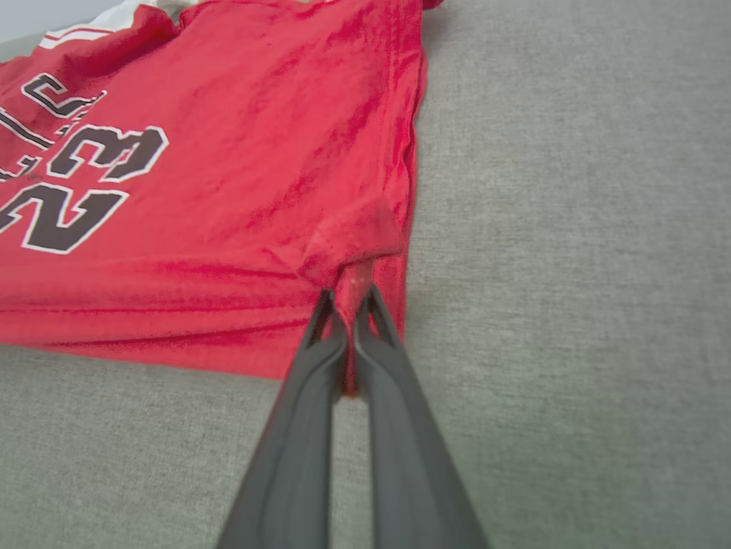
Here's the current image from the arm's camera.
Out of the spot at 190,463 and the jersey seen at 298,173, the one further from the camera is the jersey seen at 298,173.
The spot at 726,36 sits 19 centimeters from the camera.
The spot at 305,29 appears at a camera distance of 24 centimeters.
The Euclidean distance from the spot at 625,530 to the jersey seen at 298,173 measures 18 centimeters.
